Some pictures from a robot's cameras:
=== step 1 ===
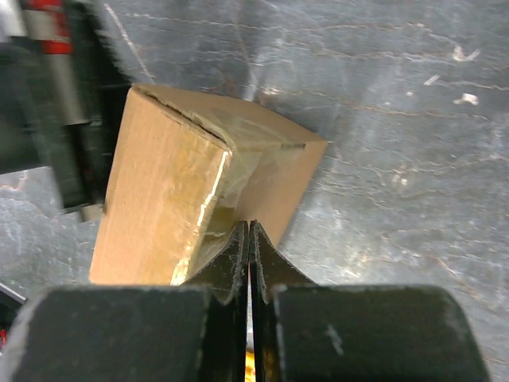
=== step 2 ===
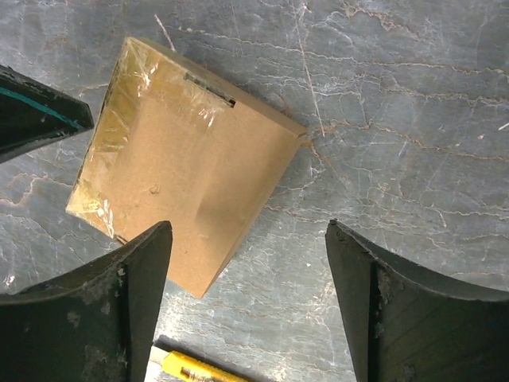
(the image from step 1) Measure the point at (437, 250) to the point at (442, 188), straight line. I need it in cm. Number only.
4.2

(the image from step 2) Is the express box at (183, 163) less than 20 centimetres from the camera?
yes

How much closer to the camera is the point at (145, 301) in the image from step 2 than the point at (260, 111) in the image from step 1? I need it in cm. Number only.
7.6

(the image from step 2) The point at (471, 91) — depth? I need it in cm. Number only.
17.8

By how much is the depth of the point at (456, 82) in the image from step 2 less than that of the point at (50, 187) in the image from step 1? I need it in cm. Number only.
12.3

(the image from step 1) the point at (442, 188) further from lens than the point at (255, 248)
yes

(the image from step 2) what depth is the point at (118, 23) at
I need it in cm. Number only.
22.3

